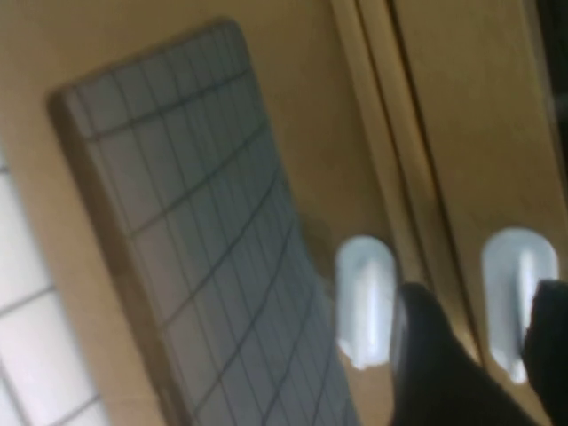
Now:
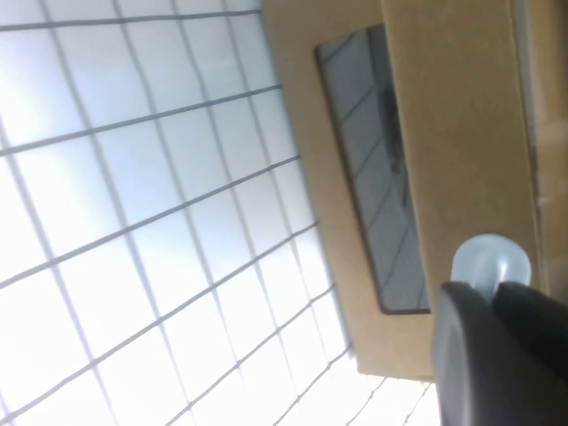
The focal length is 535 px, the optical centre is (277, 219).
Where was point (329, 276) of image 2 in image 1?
out of view
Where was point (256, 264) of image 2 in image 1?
out of view
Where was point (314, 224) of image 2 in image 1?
[103, 394]
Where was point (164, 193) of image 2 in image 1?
out of view
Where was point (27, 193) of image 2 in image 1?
out of view
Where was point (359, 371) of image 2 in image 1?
out of view
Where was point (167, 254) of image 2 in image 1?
out of view
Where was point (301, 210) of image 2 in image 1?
[69, 379]
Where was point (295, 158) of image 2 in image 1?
[54, 287]
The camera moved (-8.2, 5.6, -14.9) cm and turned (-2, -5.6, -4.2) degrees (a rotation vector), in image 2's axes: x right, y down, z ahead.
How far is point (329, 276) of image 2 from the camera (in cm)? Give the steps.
Match in image 1: out of view, so can't triangulate
Depth by eye: about 39.2 cm
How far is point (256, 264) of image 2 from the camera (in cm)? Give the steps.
Match in image 1: out of view, so can't triangulate
Depth by eye: about 33.1 cm
